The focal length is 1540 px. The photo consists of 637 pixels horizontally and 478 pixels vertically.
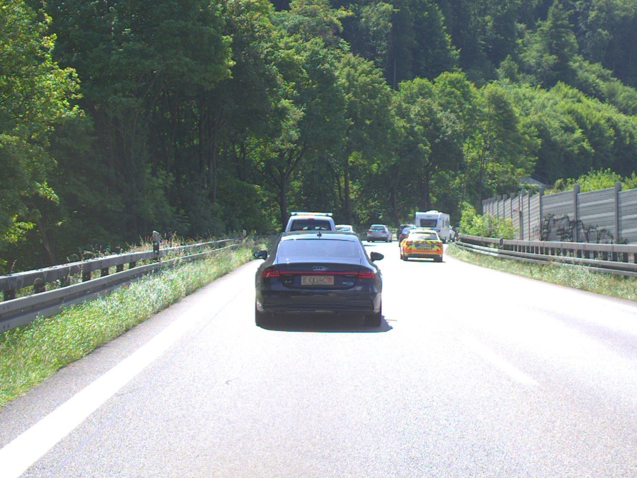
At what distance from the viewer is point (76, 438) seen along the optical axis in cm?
1098

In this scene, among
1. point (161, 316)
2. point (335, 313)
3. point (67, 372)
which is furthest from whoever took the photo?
point (161, 316)

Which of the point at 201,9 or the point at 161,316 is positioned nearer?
the point at 161,316

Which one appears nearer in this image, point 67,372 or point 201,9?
point 67,372

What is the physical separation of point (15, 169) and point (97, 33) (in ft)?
131

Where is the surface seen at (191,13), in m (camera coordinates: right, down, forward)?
(-5.72, -10.11, 69.42)

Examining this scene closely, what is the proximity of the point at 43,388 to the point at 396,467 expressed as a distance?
5367 millimetres

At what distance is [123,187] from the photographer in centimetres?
7277

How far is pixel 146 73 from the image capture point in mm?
67717

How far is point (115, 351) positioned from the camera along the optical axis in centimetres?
1852

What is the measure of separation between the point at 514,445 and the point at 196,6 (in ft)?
203

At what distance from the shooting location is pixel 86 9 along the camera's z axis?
67991mm

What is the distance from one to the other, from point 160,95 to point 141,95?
926 millimetres

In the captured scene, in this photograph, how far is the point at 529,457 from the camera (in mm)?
10300

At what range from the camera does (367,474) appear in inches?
375

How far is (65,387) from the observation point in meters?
14.4

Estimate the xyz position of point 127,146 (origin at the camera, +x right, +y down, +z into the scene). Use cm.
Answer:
(-892, -425, 7161)

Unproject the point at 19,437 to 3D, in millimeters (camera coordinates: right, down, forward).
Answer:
(-2140, 1410, 11001)

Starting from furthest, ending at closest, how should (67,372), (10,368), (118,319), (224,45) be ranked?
(224,45), (118,319), (67,372), (10,368)

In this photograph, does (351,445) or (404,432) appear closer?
(351,445)

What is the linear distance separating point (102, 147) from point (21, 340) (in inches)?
2031

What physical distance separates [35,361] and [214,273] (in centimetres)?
2134

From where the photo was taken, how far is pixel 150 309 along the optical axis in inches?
914
